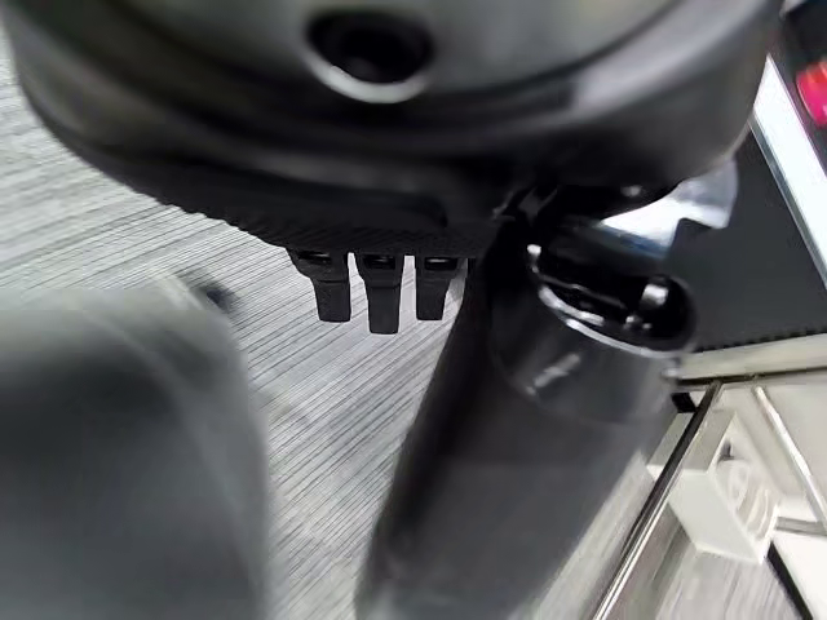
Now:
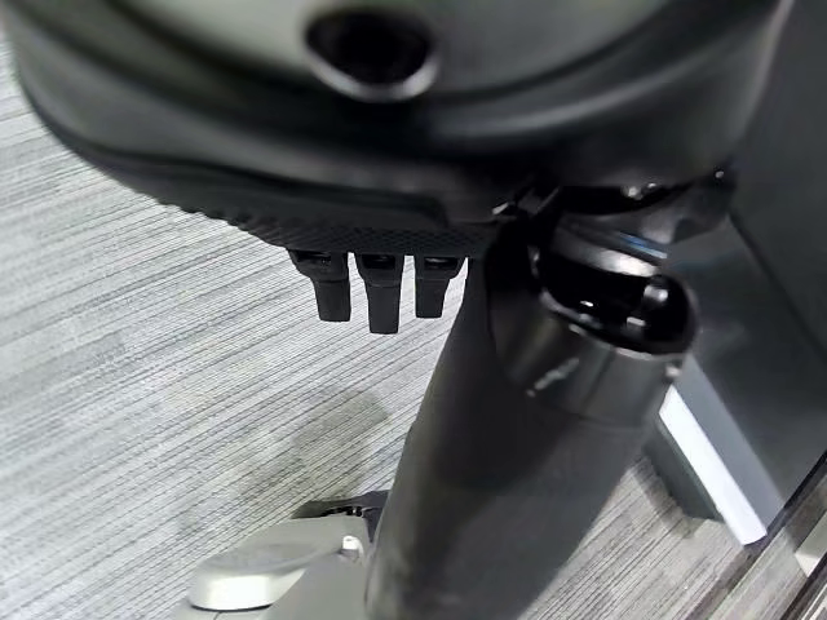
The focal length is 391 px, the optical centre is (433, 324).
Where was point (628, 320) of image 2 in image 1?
on the gripper
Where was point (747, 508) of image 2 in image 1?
hidden
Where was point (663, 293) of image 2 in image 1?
on the gripper
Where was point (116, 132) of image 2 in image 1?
on the gripper
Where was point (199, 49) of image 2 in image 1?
on the gripper
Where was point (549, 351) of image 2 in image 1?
on the gripper
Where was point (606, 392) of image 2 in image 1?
on the gripper
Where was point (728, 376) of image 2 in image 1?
hidden
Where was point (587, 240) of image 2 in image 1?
on the gripper
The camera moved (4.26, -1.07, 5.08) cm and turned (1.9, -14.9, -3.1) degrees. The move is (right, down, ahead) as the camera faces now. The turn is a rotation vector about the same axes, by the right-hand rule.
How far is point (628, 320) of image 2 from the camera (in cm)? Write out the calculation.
Same point in image 1: it moves with the camera, so can't triangulate
Depth ≈ 7.7 cm
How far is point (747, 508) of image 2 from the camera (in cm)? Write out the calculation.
Same point in image 1: hidden, so can't triangulate
Depth ≈ 56.3 cm
